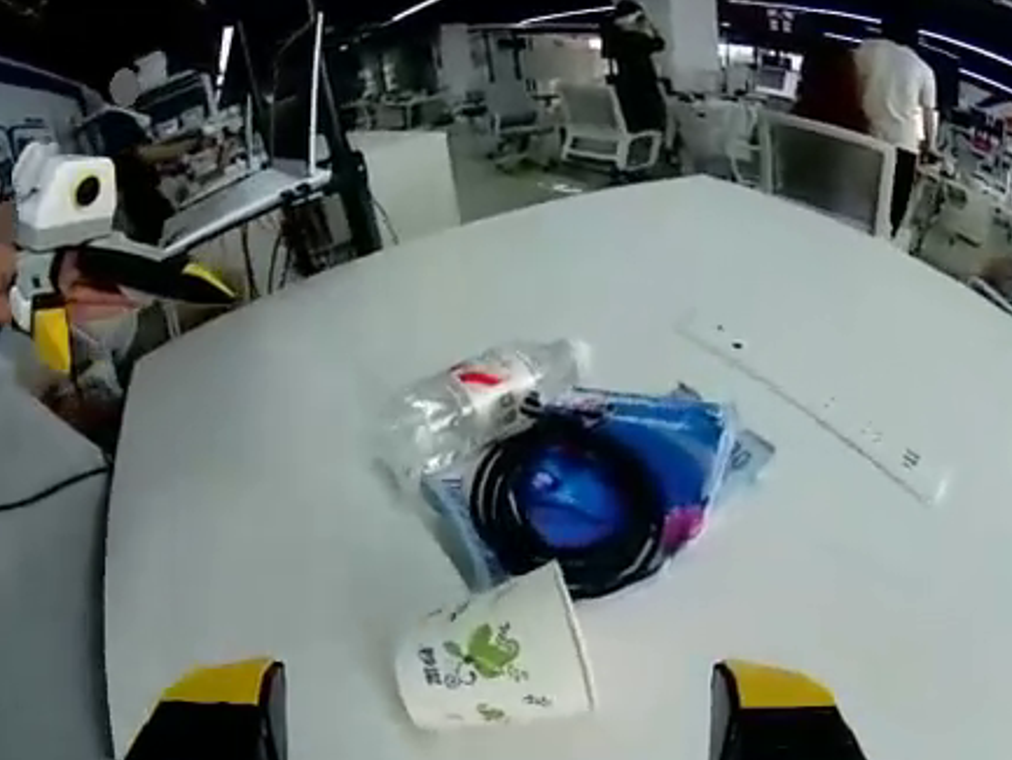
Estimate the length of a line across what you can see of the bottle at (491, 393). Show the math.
Real size ≈ 17.1 cm
Opposite edges: (383, 448), (584, 347)
Apparent size = √((584 - 383)² + (448 - 347)²) = 225 px
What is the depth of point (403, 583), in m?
0.29
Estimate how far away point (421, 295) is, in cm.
57.2
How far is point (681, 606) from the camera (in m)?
0.25
